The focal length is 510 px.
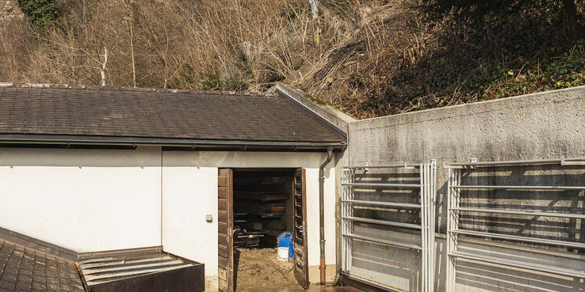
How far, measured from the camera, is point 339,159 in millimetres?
10719

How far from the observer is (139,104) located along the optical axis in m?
10.2

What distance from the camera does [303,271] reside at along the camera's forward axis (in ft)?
33.3

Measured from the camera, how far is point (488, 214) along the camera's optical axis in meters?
7.40

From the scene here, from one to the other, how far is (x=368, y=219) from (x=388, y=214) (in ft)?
1.67

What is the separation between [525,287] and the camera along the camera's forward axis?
22.3 feet

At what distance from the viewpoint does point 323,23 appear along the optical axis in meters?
18.3

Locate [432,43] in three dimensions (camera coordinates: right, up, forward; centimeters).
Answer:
(348, 258, 1304)

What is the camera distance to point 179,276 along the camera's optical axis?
7.50m

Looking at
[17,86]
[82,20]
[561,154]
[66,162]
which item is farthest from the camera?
[82,20]

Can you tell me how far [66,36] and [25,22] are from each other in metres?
3.06

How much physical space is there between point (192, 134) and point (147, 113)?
121 cm

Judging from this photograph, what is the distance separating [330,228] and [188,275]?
12.8 ft

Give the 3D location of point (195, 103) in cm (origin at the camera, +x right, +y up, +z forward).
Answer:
(-214, 94, 1098)

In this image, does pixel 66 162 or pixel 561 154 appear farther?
pixel 66 162

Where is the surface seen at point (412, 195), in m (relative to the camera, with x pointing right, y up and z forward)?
(2.02, -0.83, 8.79)

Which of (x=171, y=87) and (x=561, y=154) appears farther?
(x=171, y=87)

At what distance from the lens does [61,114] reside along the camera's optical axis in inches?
345

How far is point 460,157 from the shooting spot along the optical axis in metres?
7.86

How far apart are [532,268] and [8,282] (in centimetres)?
598

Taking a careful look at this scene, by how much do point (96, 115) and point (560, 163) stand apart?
7.32 metres

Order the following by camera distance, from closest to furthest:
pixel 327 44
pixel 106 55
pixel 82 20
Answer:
pixel 327 44, pixel 106 55, pixel 82 20

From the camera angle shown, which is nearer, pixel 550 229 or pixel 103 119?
pixel 550 229
